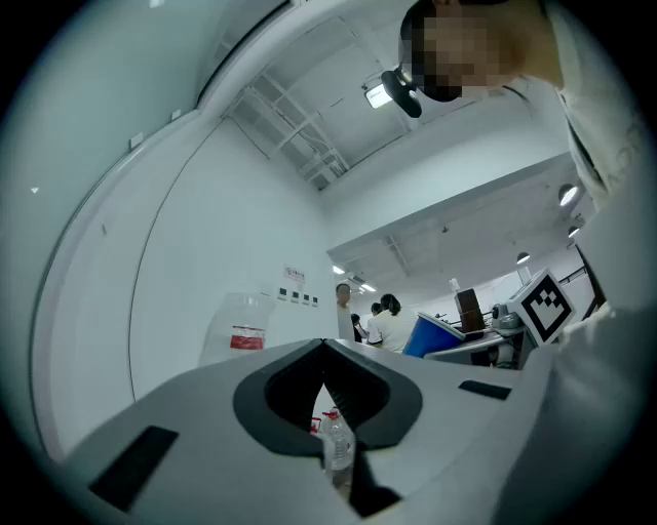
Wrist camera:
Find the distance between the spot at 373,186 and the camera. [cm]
roughly 197.3 centimetres

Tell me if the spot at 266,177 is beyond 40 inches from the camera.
yep

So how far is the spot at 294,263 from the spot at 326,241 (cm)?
roughly 83.0 centimetres

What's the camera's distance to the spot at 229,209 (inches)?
roughly 40.4 inches

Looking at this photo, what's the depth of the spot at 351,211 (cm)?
roughly 207.3 centimetres

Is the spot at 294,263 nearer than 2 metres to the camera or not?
yep

